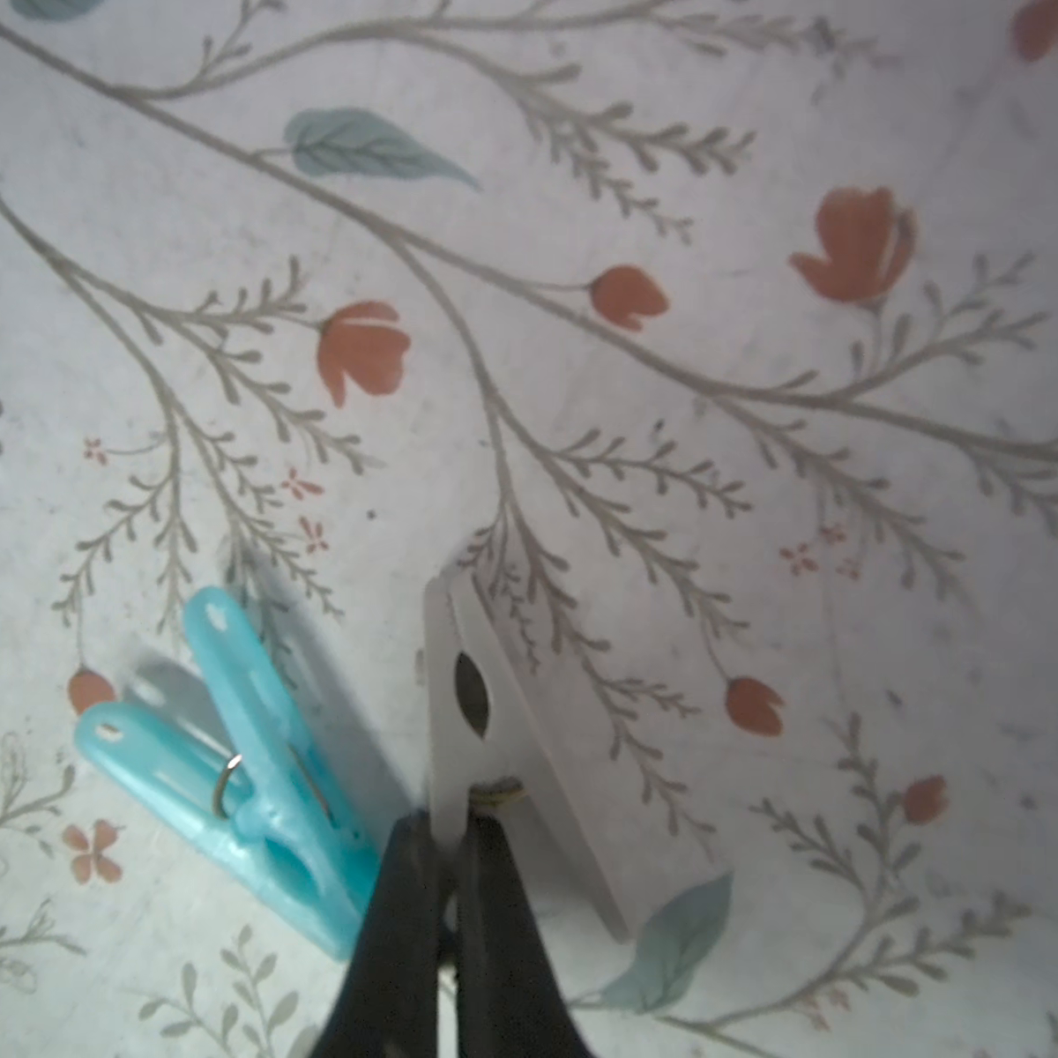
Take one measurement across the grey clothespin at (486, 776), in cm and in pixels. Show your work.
Real size ≈ 2.3 cm
Edge pixels: (427, 803), (557, 744)
Size in the image = √((557 - 427)² + (803 - 744)²) = 143 px
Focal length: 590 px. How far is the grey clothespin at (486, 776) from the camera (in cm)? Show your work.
Distance = focal length × real size / size in the image = 590 × 2.3 / 143 = 9.5 cm
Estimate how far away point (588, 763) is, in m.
0.10
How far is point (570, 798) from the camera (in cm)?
9.6
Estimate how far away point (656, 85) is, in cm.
8.8
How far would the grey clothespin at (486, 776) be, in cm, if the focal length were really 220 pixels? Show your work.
Distance = focal length × real size / size in the image = 220 × 2.3 / 143 = 3.5 cm
